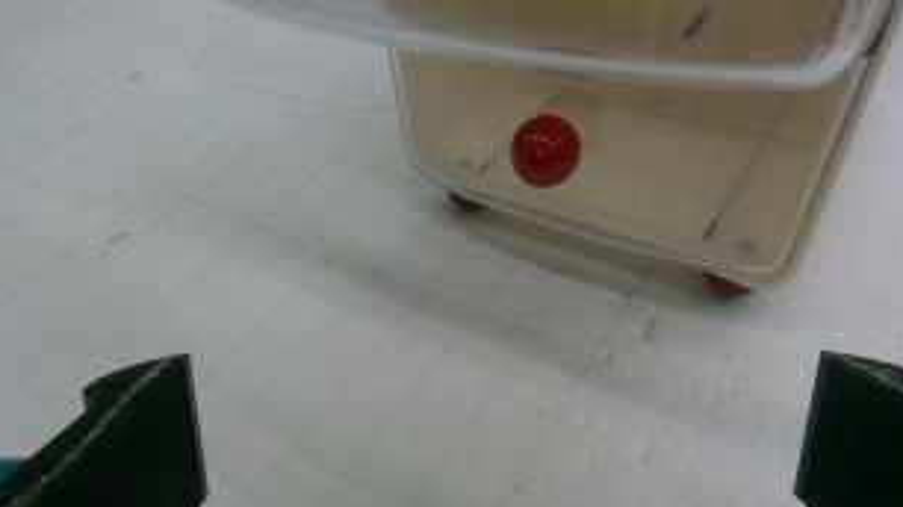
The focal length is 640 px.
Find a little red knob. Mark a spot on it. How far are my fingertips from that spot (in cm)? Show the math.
Where the fingertips would meet: at (480, 390), depth ≈ 11.2 cm
Little red knob: at (547, 151), depth ≈ 15.4 cm
Ahead = object depth - fingertip depth = 15.4 - 11.2 = 4.2 cm
Right of the fingertips ≈ 1.9 cm
Down from the fingertips ≈ -5.5 cm
Total distance = √(ahead² + right² + down²) = √(4.2² + 1.9² + (-5.5)²) = 7.2 cm
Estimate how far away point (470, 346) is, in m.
0.190
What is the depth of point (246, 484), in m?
0.168
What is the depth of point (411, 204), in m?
0.238
